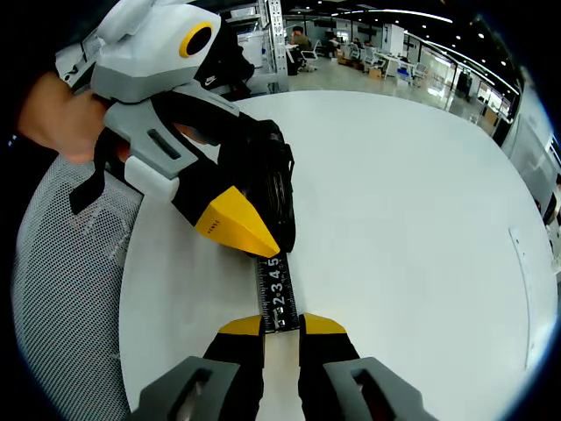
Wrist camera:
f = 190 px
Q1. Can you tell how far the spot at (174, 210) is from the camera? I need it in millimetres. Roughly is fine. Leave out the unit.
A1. 197

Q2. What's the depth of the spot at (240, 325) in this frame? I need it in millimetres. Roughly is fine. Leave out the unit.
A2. 82

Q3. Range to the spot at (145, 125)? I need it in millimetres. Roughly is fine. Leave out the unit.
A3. 76

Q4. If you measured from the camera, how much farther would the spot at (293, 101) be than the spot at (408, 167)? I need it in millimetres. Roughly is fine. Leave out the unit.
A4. 138

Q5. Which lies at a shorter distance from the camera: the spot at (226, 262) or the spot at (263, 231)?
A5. spot at (263, 231)

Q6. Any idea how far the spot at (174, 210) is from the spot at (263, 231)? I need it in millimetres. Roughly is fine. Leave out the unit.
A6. 151

